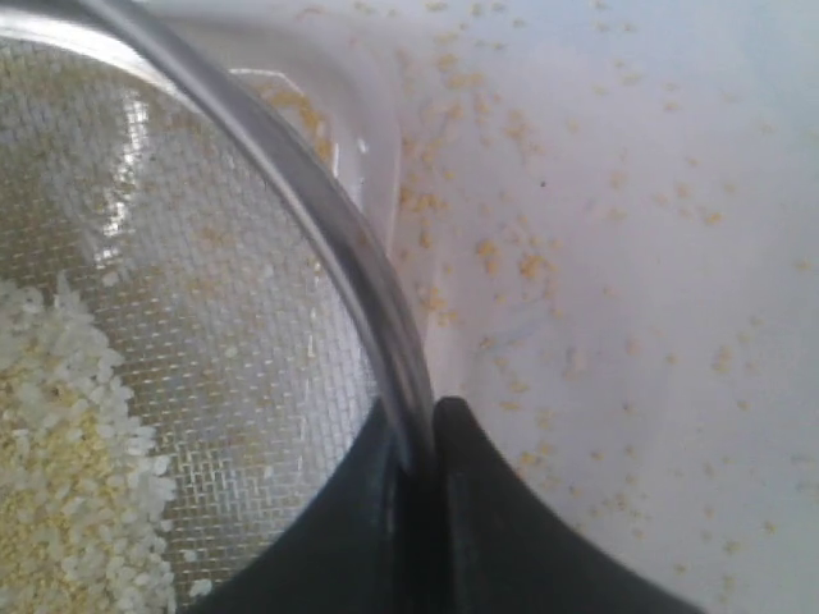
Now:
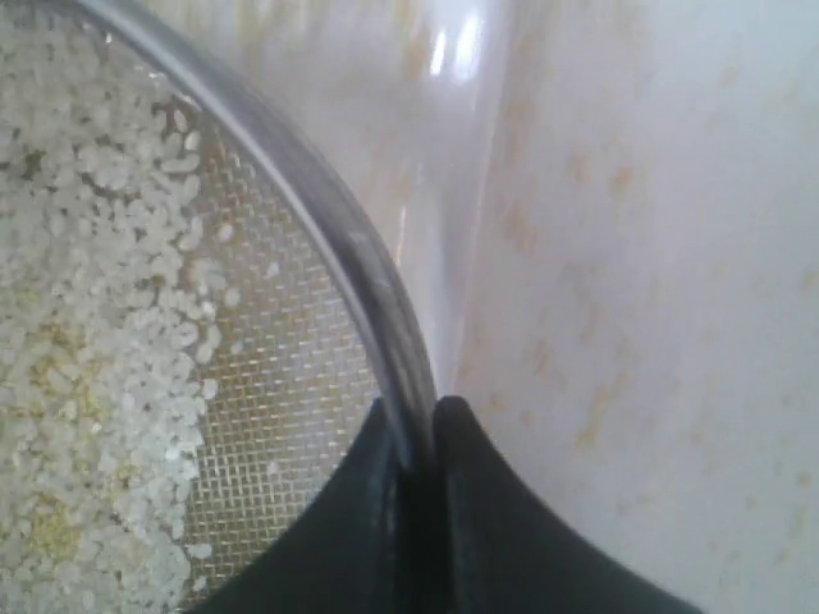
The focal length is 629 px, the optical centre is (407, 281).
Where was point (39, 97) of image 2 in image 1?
out of view
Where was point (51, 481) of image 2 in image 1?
out of view
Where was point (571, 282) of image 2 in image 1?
[490, 353]
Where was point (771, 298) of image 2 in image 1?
[686, 375]
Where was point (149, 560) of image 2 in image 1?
out of view
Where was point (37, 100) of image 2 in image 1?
out of view
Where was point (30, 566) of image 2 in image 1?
out of view
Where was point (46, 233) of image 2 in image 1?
out of view
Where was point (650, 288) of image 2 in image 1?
[568, 362]
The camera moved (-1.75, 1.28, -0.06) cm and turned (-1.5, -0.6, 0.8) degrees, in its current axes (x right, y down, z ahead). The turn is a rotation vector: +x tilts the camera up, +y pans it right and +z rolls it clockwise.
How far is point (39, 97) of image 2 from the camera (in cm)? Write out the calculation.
Same point in image 1: out of view, so can't triangulate
Estimated depth ≈ 13.6 cm
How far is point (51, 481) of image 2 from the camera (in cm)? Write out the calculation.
Same point in image 1: out of view, so can't triangulate
Estimated depth ≈ 15.6 cm
